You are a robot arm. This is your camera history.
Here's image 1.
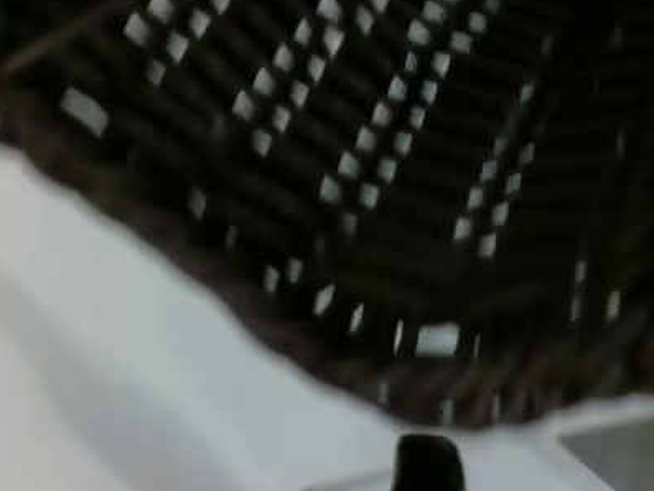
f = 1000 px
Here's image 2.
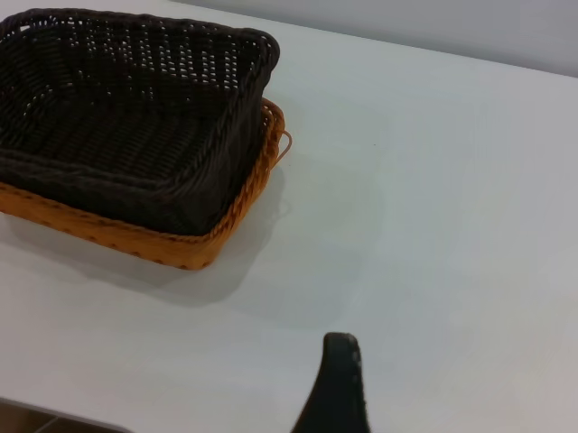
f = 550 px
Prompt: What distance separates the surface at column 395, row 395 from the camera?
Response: 0.487 m

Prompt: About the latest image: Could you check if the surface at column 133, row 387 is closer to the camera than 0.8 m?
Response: Yes

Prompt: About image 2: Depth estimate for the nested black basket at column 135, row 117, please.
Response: 0.642 m

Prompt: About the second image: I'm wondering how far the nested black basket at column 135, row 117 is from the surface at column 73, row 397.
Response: 0.321 m

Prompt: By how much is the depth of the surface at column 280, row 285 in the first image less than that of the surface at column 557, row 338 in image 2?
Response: 0.341 m

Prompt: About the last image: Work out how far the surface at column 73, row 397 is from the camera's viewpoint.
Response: 0.468 m

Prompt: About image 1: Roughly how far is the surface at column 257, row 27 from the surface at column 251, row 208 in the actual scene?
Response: 0.039 m

